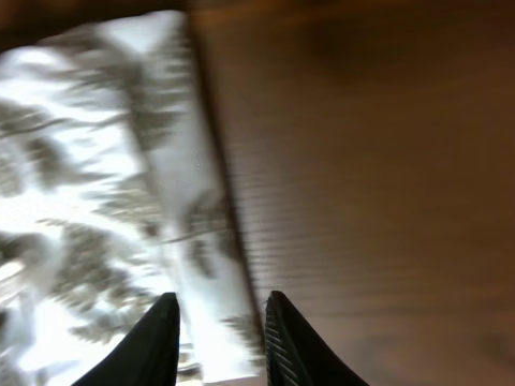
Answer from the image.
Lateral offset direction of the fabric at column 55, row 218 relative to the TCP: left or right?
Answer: left
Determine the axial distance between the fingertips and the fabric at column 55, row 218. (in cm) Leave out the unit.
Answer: 7.9
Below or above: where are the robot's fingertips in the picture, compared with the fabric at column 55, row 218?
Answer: below
